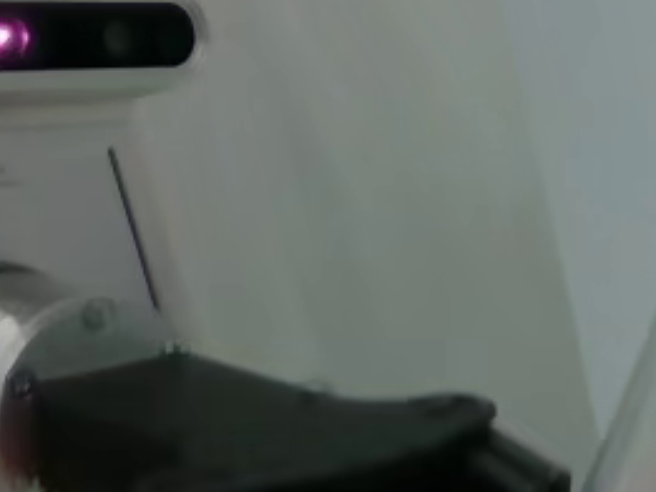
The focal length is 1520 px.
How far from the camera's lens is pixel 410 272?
136.5cm

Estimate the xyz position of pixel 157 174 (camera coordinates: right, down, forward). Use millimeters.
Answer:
(-207, -86, 1921)

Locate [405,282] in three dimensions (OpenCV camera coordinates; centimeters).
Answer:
(6.9, 3.2, 137.5)

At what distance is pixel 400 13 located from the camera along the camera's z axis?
49.38 inches

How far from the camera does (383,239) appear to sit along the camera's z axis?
1.40m

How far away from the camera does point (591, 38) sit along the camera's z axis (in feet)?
2.58

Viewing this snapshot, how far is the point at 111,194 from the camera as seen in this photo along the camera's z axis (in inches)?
81.03

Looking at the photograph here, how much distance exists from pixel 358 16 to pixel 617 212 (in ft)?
1.85

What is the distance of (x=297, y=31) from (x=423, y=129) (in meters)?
0.22

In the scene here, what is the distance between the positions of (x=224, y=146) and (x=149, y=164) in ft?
0.86

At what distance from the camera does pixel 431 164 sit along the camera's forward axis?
1.28 m

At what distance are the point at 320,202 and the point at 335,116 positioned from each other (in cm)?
11.3

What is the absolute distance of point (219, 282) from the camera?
1.84 m

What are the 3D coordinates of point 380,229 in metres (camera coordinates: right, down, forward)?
(0.048, -0.015, 1.396)

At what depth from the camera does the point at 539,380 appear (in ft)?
3.96

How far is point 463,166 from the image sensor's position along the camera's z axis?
122.8 centimetres

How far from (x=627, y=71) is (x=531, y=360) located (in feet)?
1.58

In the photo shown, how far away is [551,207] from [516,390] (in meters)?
0.41
